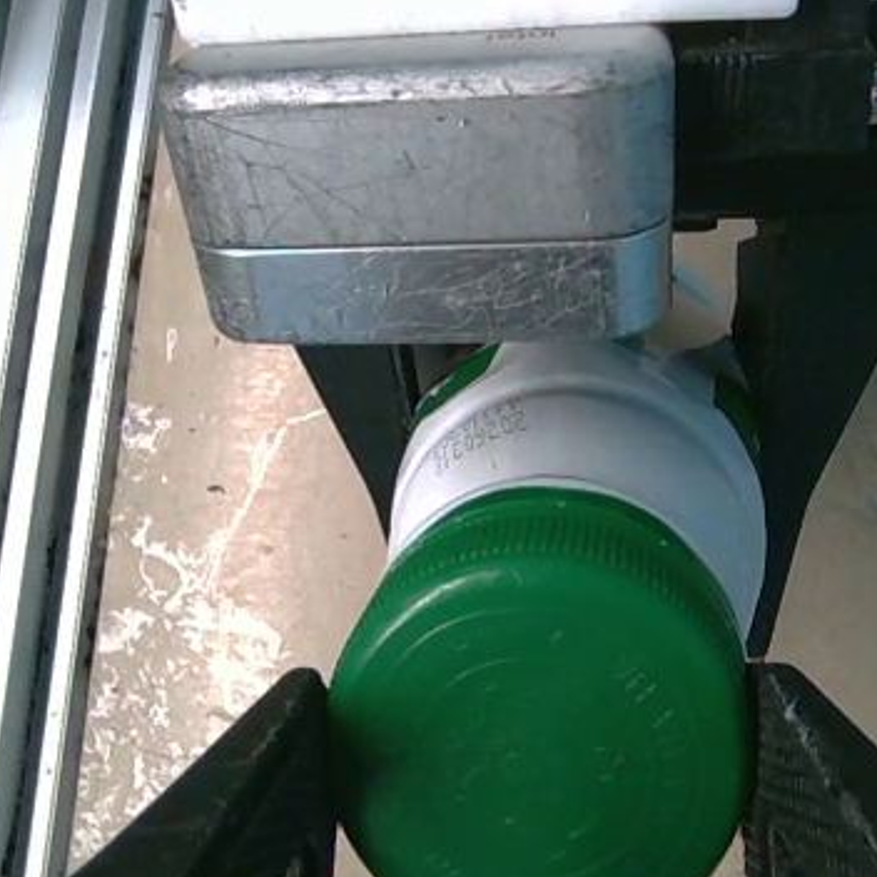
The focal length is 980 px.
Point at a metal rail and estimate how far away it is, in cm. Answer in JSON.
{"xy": [6, 290], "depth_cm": 34.5}
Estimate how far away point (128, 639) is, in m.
0.319
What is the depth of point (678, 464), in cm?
11.1
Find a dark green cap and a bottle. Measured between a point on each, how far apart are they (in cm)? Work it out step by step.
Dark green cap: pixel (539, 738), depth: about 8.6 cm
Bottle: pixel (576, 449), depth: about 10.6 cm
Offset in the image plane: about 2.5 cm
Depth offset = 10.6 - 8.6 = 2.0 cm
Straight-line distance = sqrt(offset in the image plane^2 + depth offset^2) = sqrt(2.5^2 + 2.0^2) = 3.2 cm
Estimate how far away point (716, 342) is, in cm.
15.5
